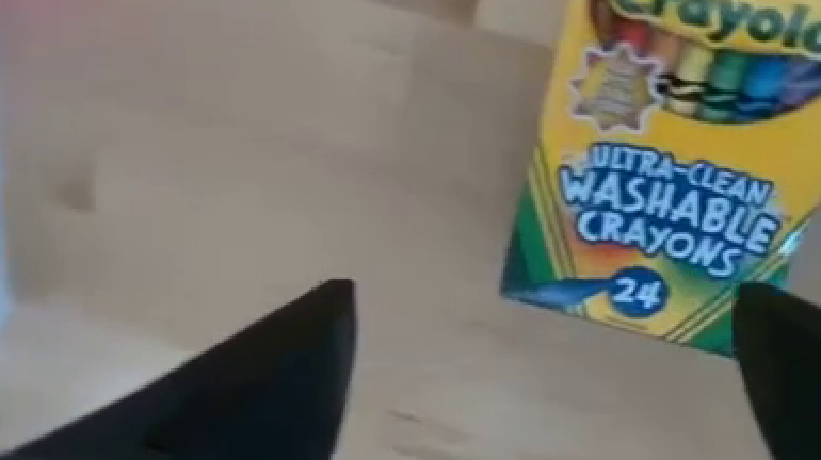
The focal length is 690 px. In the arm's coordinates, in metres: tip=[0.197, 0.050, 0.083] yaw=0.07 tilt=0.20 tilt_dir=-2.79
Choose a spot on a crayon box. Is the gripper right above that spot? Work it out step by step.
Crayon box: at (706, 126)
Going straight down, the gripper lands at: (588, 158)
Gap right in the picture ≈ 0.027 m
Gap up in the picture ≈ 0.009 m
Picture right, in the arm's axes = (cos(yaw), sin(yaw)) = (cos(0.07), sin(0.07)) = (0.998, 0.070)
Picture up, in the arm's axes = (-sin(yaw), cos(yaw)) = (-0.070, 0.998)
Move = gap right * picture right + gap up * picture up = 0.027 * (0.998, 0.070) + 0.009 * (-0.070, 0.998) = (0.026, 0.011) m
New position = tip + move = (0.197, 0.050) + (0.026, 0.011) = (0.223, 0.061) m
Distance to move = sqrt(0.026^2 + 0.011^2) = 0.028 m
Lined up (within 0.02 m)? 0.028 >= 0.02, so no
